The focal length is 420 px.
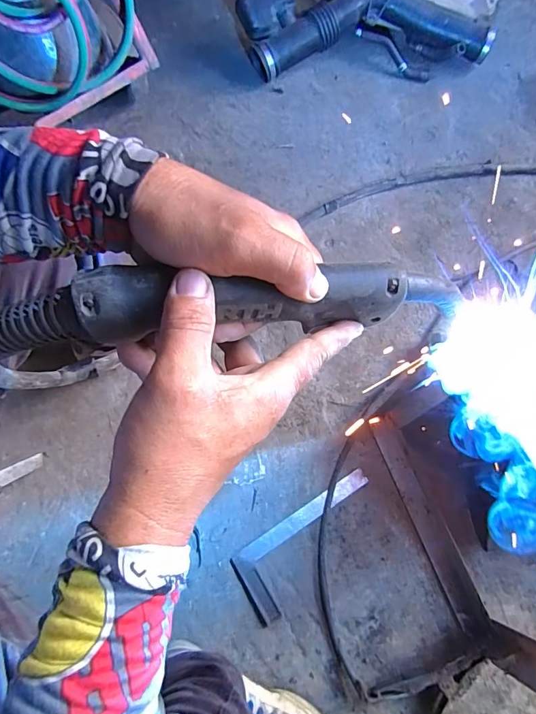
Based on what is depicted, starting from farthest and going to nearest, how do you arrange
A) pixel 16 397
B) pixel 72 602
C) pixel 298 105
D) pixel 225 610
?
pixel 298 105, pixel 16 397, pixel 225 610, pixel 72 602

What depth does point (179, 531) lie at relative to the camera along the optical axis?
0.639ft

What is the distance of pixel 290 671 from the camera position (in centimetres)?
62.7

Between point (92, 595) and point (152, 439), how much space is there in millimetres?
65

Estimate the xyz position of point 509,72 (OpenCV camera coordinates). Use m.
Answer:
(0.596, -0.701, 0.991)

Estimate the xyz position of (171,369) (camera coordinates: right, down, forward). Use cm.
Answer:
(-4.0, 0.5, 18.4)

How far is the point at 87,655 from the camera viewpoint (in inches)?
6.71

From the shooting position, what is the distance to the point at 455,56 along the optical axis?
37.68 inches

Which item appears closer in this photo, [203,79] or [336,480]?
[336,480]

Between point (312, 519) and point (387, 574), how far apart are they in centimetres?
14.1

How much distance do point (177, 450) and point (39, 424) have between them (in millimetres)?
672

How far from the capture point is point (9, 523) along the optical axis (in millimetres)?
710

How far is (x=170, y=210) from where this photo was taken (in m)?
0.200

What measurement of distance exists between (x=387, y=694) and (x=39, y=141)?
2.447ft

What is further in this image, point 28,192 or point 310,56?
point 310,56

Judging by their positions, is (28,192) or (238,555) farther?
(238,555)

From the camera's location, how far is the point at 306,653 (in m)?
0.633

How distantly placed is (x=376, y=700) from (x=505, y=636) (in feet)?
0.656

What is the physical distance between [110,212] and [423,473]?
647 millimetres

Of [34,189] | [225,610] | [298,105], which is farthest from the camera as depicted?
[298,105]

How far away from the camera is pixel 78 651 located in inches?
6.74

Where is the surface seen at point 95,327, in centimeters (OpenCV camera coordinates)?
(-8.7, -1.6, 22.2)

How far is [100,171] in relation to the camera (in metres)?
0.203
